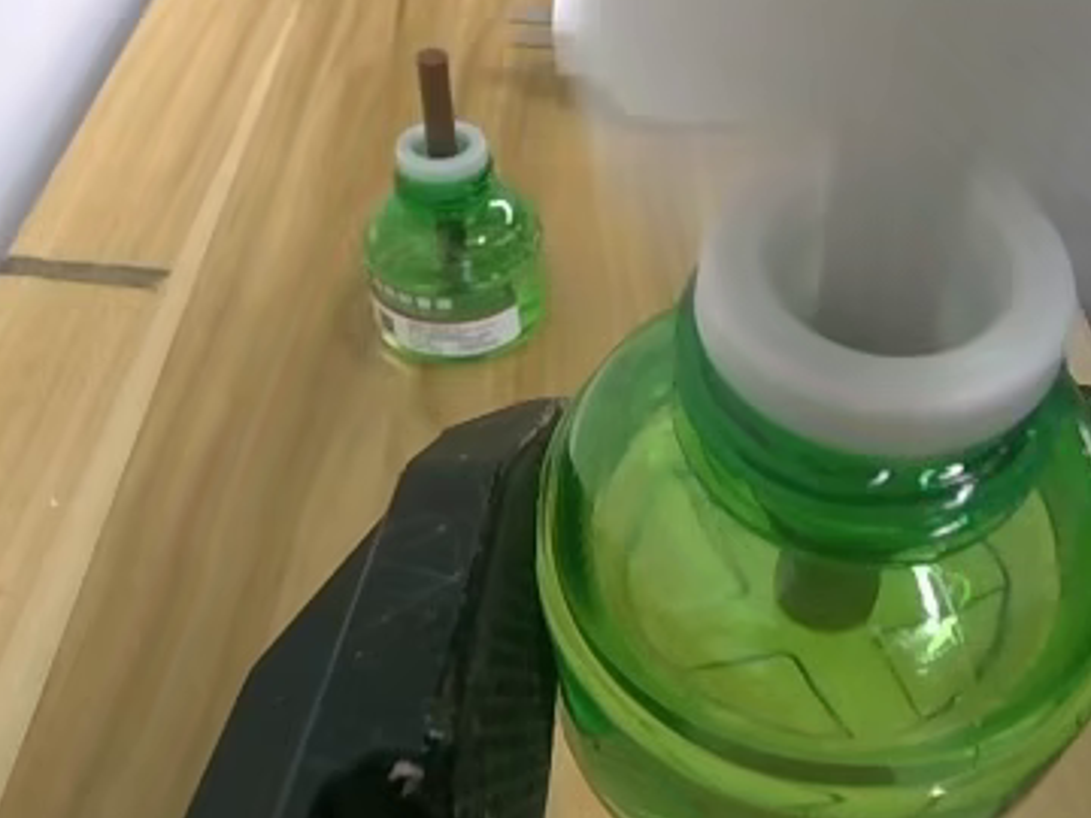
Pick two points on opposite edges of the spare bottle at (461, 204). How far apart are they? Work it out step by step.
Real size: about 3.4 cm
Edge pixels: (377, 214), (521, 197)
Size in the image = sqrt((521 - 377)^2 + (214 - 197)^2) = 145 px
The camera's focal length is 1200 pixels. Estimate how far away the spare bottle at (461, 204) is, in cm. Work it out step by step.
Depth = focal length * real size / size in the image = 1200 * 3.4 / 145 = 28.1 cm
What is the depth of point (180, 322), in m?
0.29
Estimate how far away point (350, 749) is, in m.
0.06
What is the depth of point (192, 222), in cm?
32.6
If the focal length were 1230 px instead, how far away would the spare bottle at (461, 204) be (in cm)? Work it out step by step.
Depth = focal length * real size / size in the image = 1230 * 3.4 / 145 = 28.8 cm
